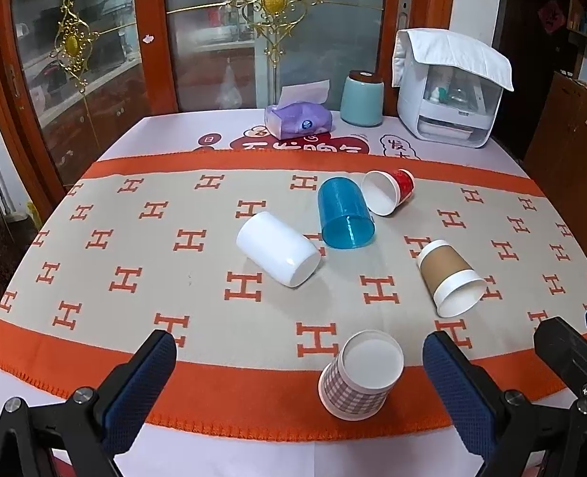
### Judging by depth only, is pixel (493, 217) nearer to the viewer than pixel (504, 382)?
Nope

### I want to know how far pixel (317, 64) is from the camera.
Approximately 29.1 inches

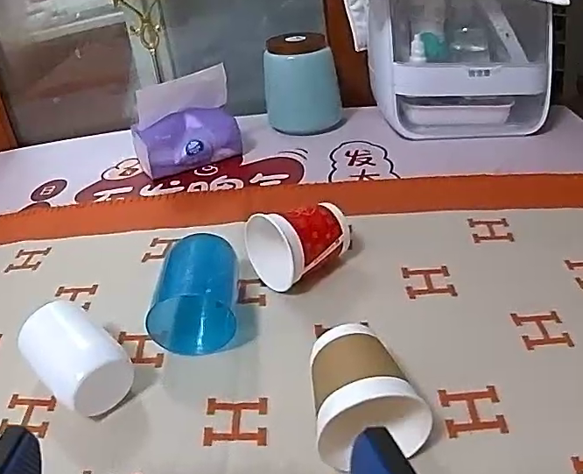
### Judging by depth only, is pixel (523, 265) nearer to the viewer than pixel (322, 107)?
Yep

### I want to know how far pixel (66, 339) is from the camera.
Approximately 14.7 inches

